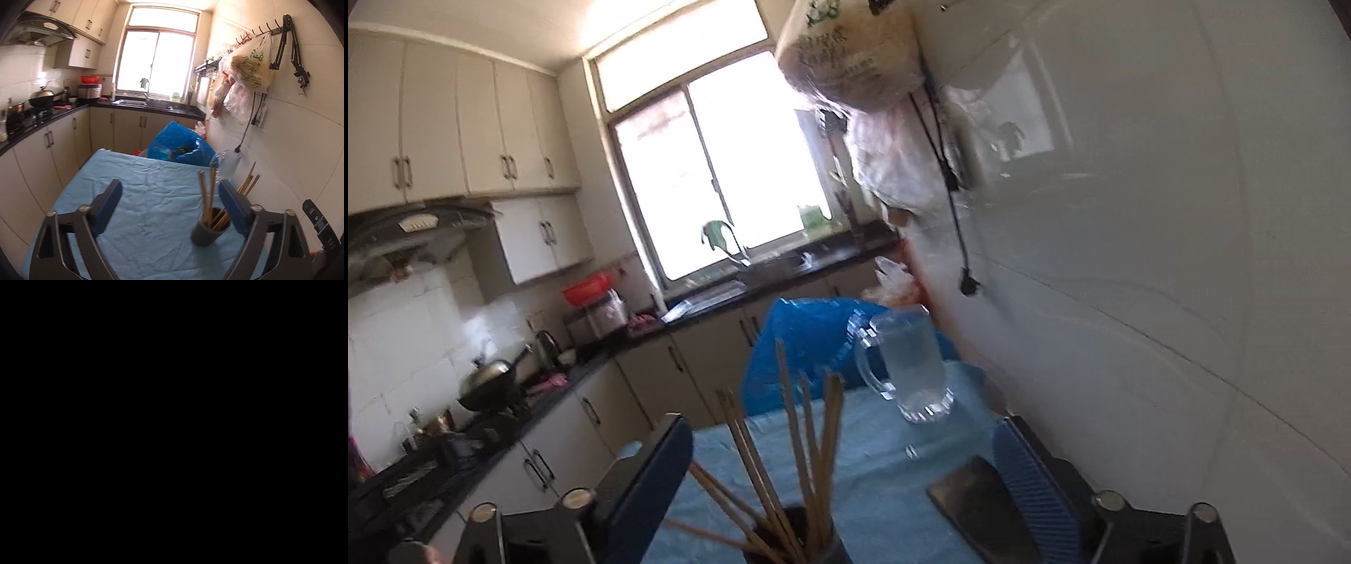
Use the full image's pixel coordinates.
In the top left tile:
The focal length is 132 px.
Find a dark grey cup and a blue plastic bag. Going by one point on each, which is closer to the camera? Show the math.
Dark grey cup: pixel (209, 231), depth ≈ 24.6 cm
Blue plastic bag: pixel (178, 146), depth ≈ 93.3 cm
Compare the depths: 24.6 < 93.3
Closer: dark grey cup
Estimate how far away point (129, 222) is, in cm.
32.0
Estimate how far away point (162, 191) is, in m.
0.47
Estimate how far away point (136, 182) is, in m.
0.48
